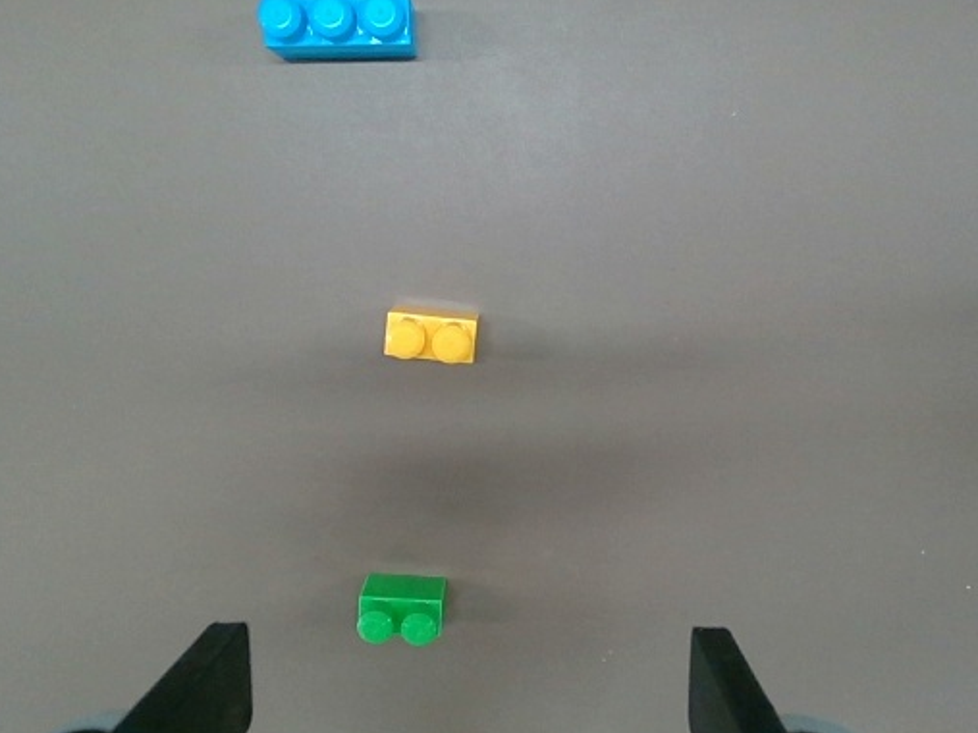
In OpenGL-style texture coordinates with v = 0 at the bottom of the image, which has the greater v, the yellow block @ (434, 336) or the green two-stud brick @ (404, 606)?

the yellow block

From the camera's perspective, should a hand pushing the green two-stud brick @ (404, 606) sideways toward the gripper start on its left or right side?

left

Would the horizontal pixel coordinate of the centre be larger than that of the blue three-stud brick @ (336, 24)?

yes

